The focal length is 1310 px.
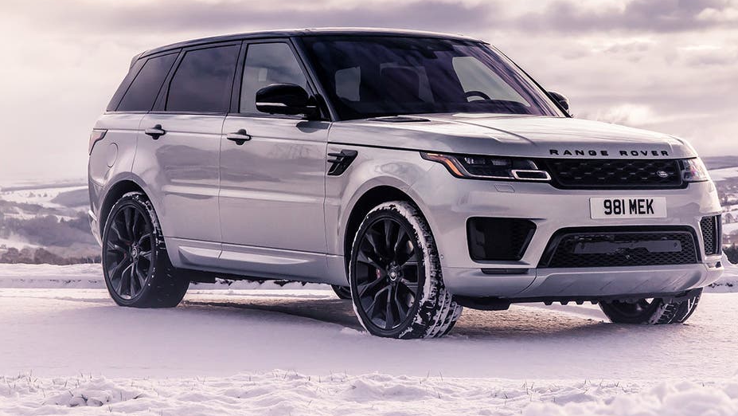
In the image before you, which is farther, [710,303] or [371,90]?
[710,303]

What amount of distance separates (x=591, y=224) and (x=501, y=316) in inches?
94.6

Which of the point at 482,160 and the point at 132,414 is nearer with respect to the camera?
the point at 132,414

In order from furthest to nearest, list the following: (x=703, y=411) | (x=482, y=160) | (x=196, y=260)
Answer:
(x=196, y=260) → (x=482, y=160) → (x=703, y=411)

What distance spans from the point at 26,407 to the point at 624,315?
16.7 feet

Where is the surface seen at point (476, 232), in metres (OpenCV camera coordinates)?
(0.63, 0.14, 7.70)

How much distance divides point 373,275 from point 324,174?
30.3 inches

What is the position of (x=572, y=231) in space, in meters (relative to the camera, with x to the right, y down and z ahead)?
(1.21, 0.14, 7.80)

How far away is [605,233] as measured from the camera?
7.91 metres

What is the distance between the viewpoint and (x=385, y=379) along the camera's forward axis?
6.12 meters

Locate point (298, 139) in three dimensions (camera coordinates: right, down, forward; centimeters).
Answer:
(-47, -46, 878)

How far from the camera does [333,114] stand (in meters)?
8.68

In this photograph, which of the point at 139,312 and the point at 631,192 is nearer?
the point at 631,192

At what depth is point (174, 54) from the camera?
10.7m

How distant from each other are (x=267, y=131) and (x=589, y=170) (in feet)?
7.75

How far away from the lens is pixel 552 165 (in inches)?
307

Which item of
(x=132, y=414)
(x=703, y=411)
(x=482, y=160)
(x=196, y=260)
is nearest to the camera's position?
(x=703, y=411)

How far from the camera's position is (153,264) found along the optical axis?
33.7ft

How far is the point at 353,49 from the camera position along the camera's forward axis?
9.21 metres

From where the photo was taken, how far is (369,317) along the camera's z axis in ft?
27.1

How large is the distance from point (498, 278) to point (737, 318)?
2.90m

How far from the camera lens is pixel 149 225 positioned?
1033cm

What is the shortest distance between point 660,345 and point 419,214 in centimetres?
172
